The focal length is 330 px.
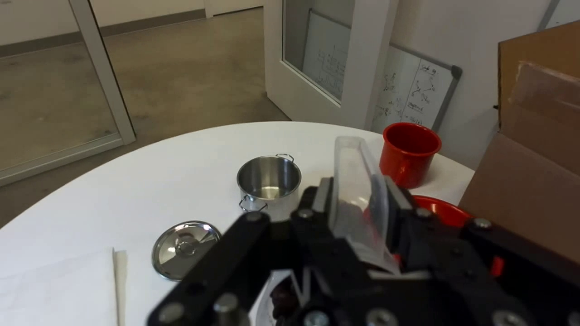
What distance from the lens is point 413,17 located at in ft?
3.636

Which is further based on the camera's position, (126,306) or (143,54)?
(143,54)

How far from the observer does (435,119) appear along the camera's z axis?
1190 millimetres

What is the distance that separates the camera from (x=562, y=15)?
0.799 meters

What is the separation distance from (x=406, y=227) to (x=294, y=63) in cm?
157.7

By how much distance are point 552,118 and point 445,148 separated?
3.138 feet

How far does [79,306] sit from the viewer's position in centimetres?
39.6

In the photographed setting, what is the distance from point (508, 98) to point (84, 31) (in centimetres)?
138.9

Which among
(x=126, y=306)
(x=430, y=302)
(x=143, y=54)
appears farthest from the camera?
(x=143, y=54)

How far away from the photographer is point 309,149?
63.3cm

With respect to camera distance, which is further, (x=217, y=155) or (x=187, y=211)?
(x=217, y=155)

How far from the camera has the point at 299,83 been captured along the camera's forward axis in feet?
5.207

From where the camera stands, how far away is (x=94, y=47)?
127.7cm

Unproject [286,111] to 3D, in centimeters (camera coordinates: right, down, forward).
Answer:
(-1.8, -27.8, 179.7)

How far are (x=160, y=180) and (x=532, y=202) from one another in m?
0.524

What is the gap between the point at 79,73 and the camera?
131.7 cm

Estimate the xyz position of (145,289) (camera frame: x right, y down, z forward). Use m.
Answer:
(-0.182, 0.160, 0.421)

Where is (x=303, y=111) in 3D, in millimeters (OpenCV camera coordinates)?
(69, -256, 1653)

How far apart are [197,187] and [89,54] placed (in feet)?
3.458

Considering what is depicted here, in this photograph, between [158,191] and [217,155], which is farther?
[217,155]

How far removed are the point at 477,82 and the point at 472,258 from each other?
1.106 meters

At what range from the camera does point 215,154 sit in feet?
2.027

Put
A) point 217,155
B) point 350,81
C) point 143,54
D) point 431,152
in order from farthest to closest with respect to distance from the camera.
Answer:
point 143,54
point 350,81
point 217,155
point 431,152
